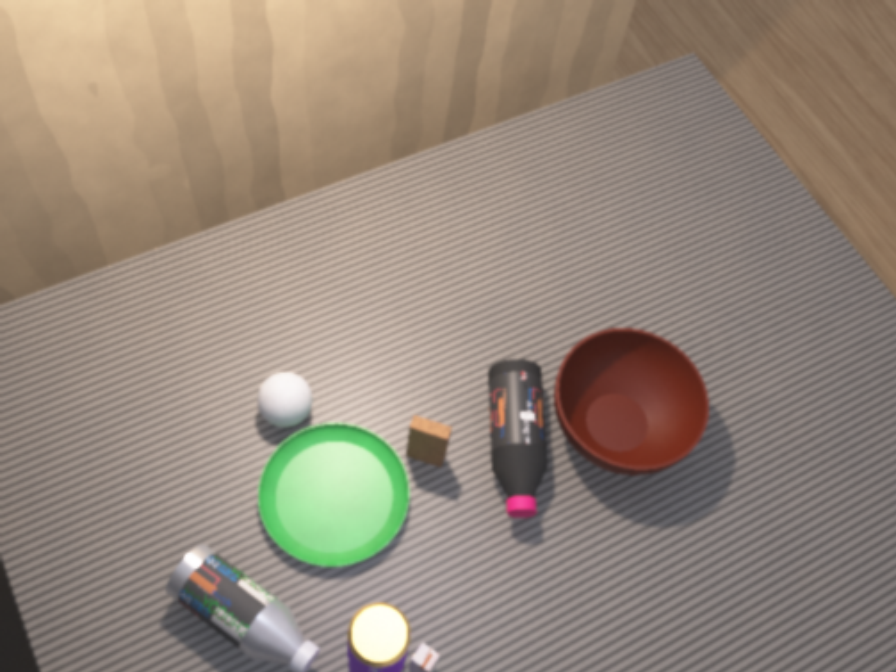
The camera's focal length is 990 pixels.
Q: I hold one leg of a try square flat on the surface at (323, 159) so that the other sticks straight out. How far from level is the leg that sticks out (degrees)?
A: 0
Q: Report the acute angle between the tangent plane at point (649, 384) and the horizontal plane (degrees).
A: 42
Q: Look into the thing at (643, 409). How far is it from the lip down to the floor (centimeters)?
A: 7
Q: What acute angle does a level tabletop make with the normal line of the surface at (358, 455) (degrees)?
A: 89
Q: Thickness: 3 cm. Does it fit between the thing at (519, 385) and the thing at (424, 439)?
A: Yes.
